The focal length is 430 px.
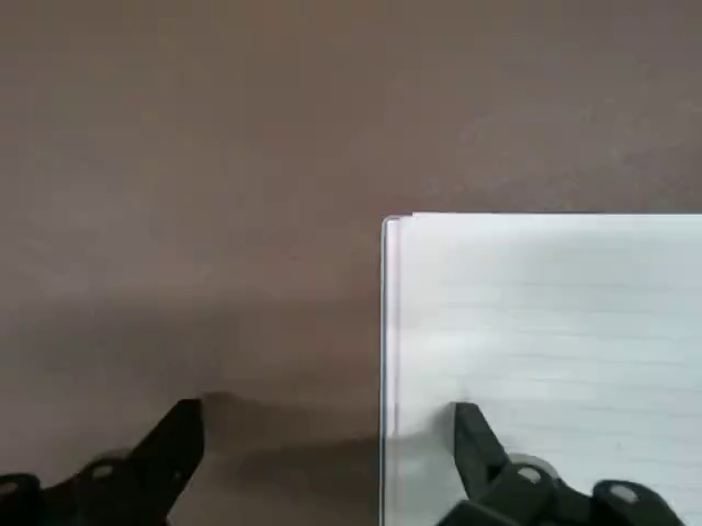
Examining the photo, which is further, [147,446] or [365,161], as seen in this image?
[365,161]

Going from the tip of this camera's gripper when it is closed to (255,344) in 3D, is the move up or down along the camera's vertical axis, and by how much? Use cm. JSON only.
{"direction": "up", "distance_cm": 2.3}

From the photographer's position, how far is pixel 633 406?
0.145 m

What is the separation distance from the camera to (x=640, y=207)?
5.85 inches

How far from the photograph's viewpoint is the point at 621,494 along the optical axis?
8.8 centimetres

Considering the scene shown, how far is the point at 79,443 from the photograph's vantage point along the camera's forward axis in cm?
15.7

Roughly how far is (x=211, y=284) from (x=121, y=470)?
0.071m

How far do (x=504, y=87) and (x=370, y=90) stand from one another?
1.86 inches

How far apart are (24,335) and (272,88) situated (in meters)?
0.129

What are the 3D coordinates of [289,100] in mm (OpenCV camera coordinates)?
(-23, -61, 152)

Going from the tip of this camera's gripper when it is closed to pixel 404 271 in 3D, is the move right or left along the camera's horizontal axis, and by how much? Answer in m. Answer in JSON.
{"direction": "right", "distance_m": 0.026}

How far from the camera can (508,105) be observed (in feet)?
0.491

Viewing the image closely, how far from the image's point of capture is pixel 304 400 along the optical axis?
15.4 cm

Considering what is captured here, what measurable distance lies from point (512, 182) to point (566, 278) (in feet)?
0.125

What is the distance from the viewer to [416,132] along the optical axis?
15.1cm

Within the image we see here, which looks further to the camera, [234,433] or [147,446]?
[234,433]

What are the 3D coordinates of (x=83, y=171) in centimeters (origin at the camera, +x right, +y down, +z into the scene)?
(-9.9, -3.6, 15.5)

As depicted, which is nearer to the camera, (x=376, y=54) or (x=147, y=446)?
(x=147, y=446)

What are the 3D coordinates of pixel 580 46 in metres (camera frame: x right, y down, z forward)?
(0.080, -0.078, 0.148)

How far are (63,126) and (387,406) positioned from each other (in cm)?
15.6

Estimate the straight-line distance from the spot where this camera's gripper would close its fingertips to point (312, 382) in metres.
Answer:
0.012

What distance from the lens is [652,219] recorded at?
14.3 cm

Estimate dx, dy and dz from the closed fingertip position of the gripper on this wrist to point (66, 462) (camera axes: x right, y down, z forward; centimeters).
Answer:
(-9.8, 2.2, 0.1)

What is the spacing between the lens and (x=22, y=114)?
15.5cm

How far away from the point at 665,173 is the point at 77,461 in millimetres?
237
